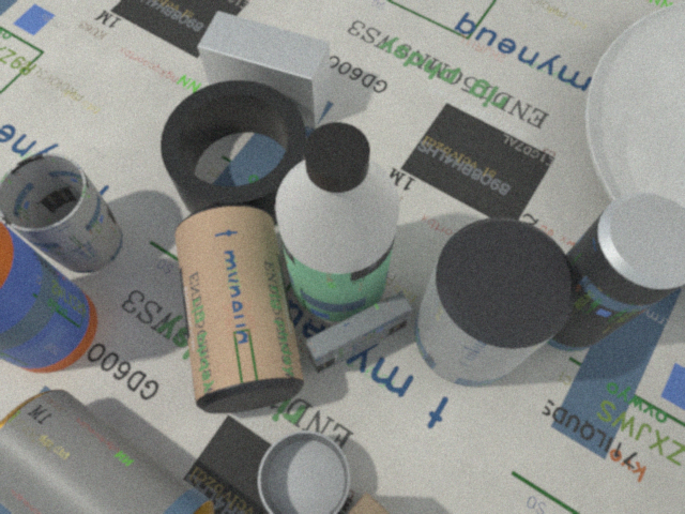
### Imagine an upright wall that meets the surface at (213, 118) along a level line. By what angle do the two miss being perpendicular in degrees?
90 deg

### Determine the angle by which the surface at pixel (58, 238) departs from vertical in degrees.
0 deg

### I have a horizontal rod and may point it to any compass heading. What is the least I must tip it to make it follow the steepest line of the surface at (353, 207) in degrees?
60 deg

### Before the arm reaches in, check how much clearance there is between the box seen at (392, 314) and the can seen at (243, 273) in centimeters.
0.6 cm

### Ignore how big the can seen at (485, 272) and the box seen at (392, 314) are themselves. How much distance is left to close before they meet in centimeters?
0.6 cm

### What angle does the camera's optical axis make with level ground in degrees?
67 deg

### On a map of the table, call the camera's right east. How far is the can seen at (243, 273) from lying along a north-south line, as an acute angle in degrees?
12 deg

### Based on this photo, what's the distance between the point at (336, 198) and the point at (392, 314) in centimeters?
11.5 cm

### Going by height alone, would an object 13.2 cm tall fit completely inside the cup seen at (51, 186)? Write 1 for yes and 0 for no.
0

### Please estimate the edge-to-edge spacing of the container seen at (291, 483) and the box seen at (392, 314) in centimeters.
4.0 cm

